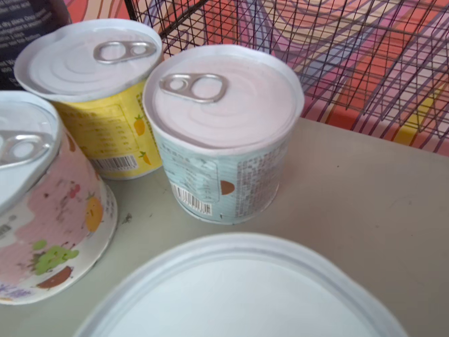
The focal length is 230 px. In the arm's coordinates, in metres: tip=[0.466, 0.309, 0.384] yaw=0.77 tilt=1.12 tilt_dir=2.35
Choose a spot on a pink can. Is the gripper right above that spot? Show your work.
Pink can: pixel (9, 204)
Spot straight below the gripper: (229, 318)
Gap right in the picture ≈ -0.073 m
Gap up in the picture ≈ 0.024 m
Picture right, in the arm's axes = (cos(yaw), sin(yaw)) = (cos(0.77), sin(0.77)) = (0.718, 0.696)
Picture up, in the arm's axes = (-sin(yaw), cos(yaw)) = (-0.696, 0.718)
Move = gap right * picture right + gap up * picture up = -0.073 * (0.718, 0.696) + 0.024 * (-0.696, 0.718) = (-0.069, -0.034) m
Target = tip + move = (0.466, 0.309) + (-0.069, -0.034) = (0.397, 0.275) m
Distance to move = sqrt((-0.069)^2 + (-0.034)^2) = 0.077 m
Lined up (within 0.02 m)? 0.077 >= 0.02, so no
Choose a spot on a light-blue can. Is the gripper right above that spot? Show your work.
Light-blue can: pixel (223, 134)
Spot straight below the gripper: (229, 318)
Gap right in the picture ≈ -0.002 m
Gap up in the picture ≈ 0.055 m
Picture right, in the arm's axes = (cos(yaw), sin(yaw)) = (cos(0.77), sin(0.77)) = (0.718, 0.696)
Picture up, in the arm's axes = (-sin(yaw), cos(yaw)) = (-0.696, 0.718)
Move = gap right * picture right + gap up * picture up = -0.002 * (0.718, 0.696) + 0.055 * (-0.696, 0.718) = (-0.040, 0.038) m
Target = tip + move = (0.466, 0.309) + (-0.040, 0.038) = (0.426, 0.347) m
Distance to move = sqrt((-0.040)^2 + 0.038^2) = 0.055 m
Lined up (within 0.02 m)? 0.055 >= 0.02, so no
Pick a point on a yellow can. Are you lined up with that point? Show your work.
Yellow can: pixel (97, 96)
Spot straight below the gripper: (229, 318)
Gap right in the picture ≈ -0.061 m
Gap up in the picture ≈ 0.078 m
Picture right, in the arm's axes = (cos(yaw), sin(yaw)) = (cos(0.77), sin(0.77)) = (0.718, 0.696)
Picture up, in the arm's axes = (-sin(yaw), cos(yaw)) = (-0.696, 0.718)
Move = gap right * picture right + gap up * picture up = -0.061 * (0.718, 0.696) + 0.078 * (-0.696, 0.718) = (-0.098, 0.014) m
Target = tip + move = (0.466, 0.309) + (-0.098, 0.014) = (0.368, 0.323) m
Distance to move = sqrt((-0.098)^2 + 0.014^2) = 0.099 m
Lined up (within 0.02 m)? 0.099 >= 0.02, so no
